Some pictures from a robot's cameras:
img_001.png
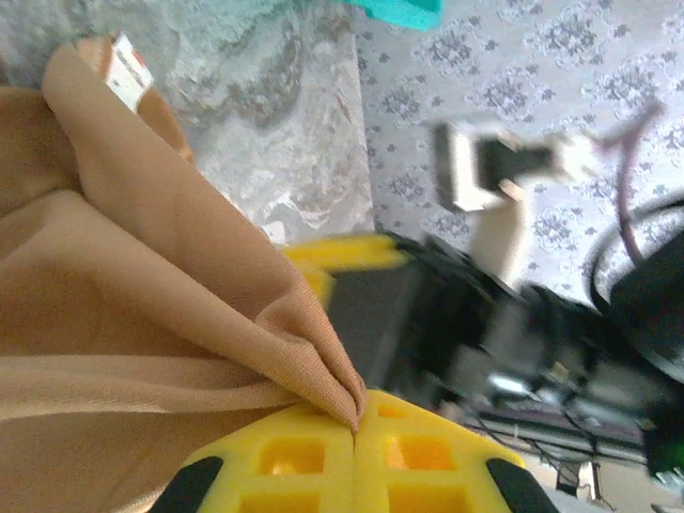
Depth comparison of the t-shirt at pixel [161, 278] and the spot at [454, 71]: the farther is the spot at [454, 71].
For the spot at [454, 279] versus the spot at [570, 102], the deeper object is the spot at [570, 102].
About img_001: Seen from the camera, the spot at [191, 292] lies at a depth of 9.6 cm.
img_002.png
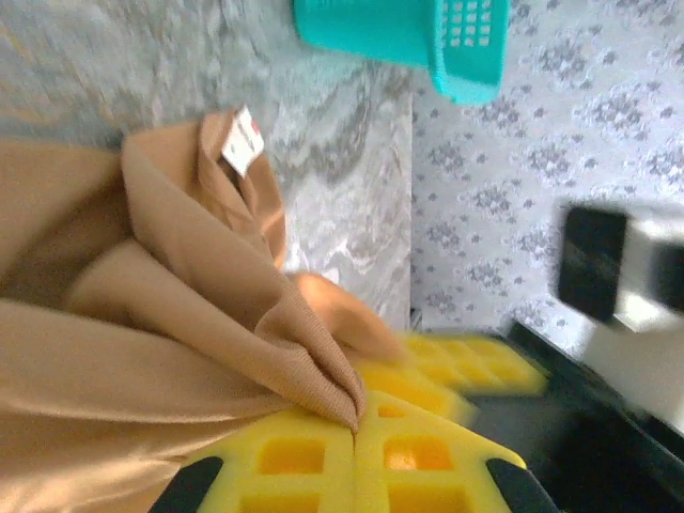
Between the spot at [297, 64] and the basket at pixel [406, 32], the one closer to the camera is the basket at pixel [406, 32].
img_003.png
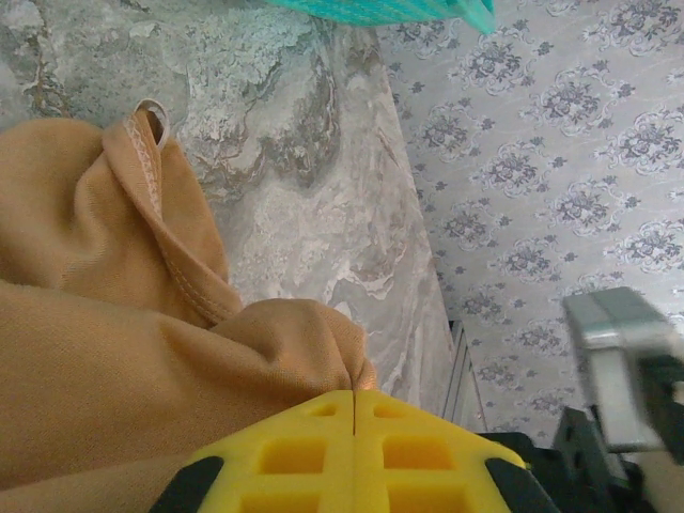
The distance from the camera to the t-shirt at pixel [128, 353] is 9.3 cm.
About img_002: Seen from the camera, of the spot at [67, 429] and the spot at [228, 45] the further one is the spot at [228, 45].
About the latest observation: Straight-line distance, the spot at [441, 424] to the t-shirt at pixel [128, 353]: 6.9 cm.
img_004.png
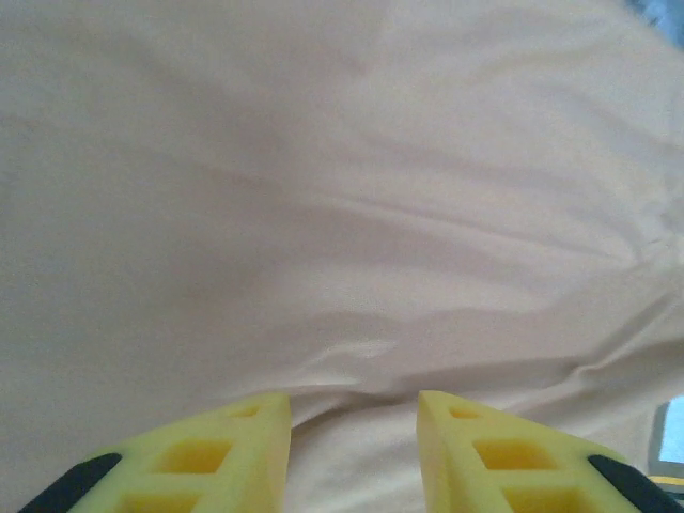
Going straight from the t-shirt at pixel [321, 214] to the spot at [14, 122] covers 8.8 cm.
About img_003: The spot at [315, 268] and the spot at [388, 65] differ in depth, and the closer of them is the spot at [315, 268].
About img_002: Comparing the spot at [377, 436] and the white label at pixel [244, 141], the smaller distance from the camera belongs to the spot at [377, 436].
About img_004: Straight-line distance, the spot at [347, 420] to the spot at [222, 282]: 6.2 cm.
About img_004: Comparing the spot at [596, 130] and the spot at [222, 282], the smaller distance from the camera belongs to the spot at [222, 282].
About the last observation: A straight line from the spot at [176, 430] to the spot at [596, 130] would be 19.9 cm long.
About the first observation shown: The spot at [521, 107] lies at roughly 49.9 cm from the camera.
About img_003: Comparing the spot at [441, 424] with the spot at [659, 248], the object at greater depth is the spot at [659, 248].
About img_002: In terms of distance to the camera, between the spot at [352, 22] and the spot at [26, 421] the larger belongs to the spot at [352, 22].
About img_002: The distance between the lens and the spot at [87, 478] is 13.4 cm.
